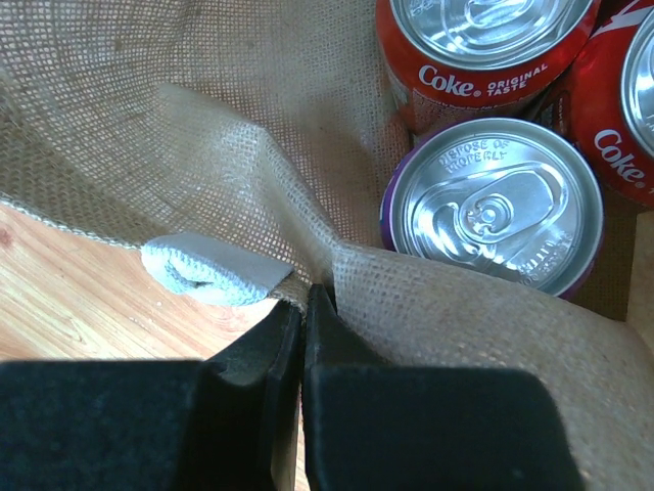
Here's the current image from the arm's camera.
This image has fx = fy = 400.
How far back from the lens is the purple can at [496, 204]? Roughly 0.111 m.
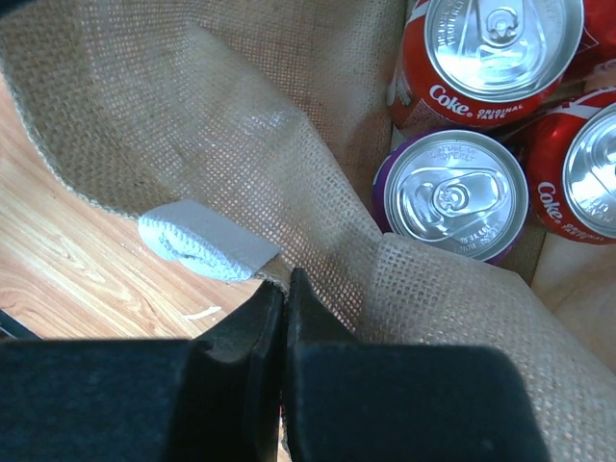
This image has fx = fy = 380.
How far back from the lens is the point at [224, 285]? Roughly 0.289 m.
